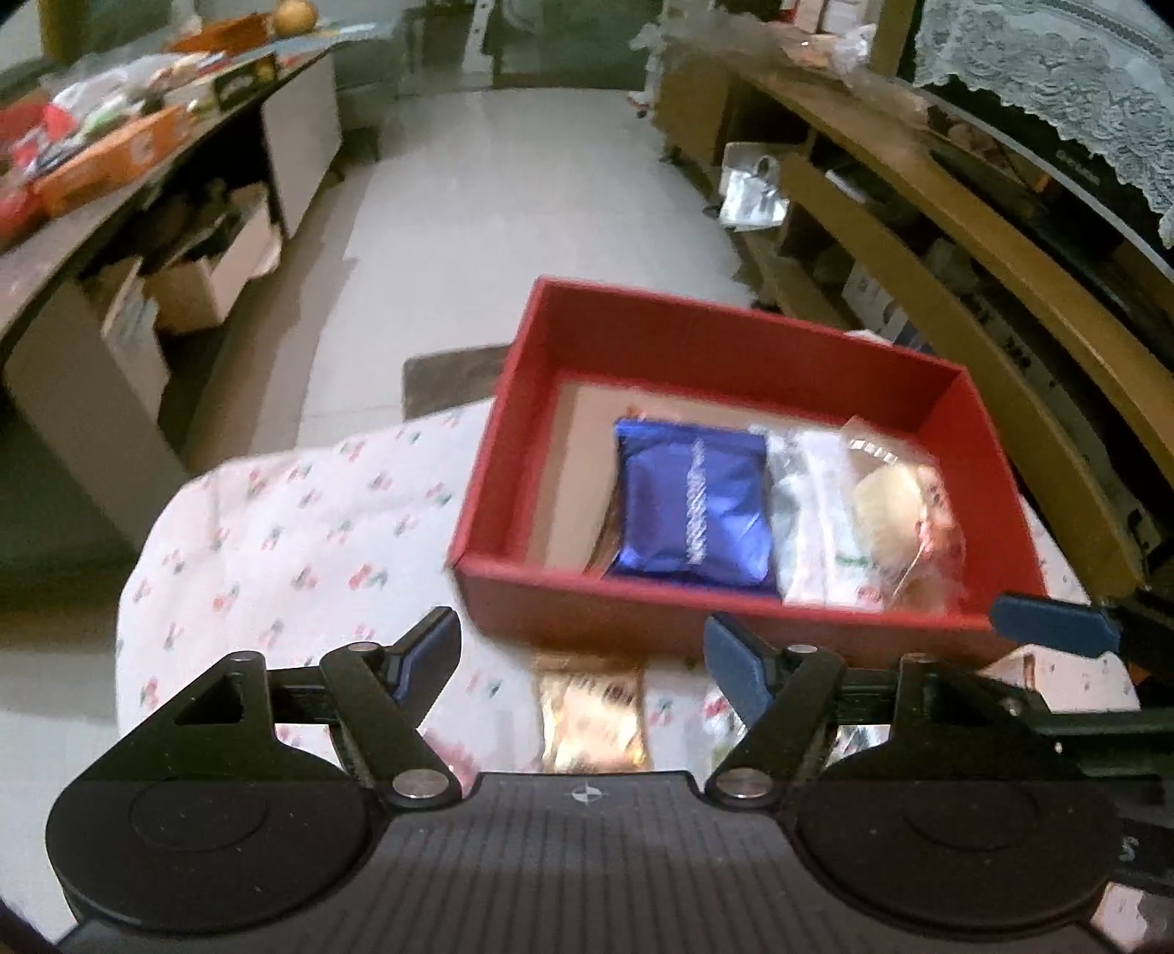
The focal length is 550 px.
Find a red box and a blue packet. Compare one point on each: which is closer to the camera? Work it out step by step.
Red box: pixel (580, 332), depth ≈ 31.7 cm
Blue packet: pixel (695, 521), depth ≈ 23.6 cm
Comparison: 23.6 < 31.7
Closer to the camera: blue packet
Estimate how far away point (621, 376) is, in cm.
33.9
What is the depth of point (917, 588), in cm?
24.8
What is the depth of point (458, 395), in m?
0.364
